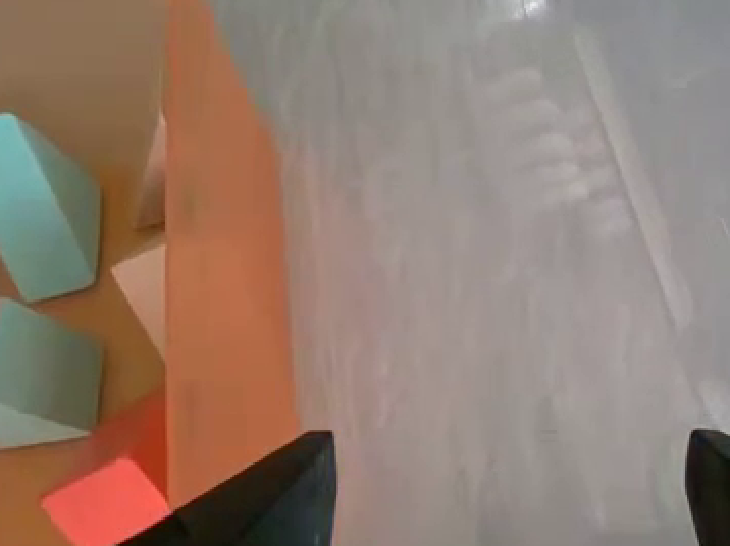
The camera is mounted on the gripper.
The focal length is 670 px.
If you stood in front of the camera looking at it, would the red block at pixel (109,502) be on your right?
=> yes
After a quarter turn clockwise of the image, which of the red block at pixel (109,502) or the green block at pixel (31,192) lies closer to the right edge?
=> the green block
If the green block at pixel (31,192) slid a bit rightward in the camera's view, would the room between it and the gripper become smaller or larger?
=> smaller
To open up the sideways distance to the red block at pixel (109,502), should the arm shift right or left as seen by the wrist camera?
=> right
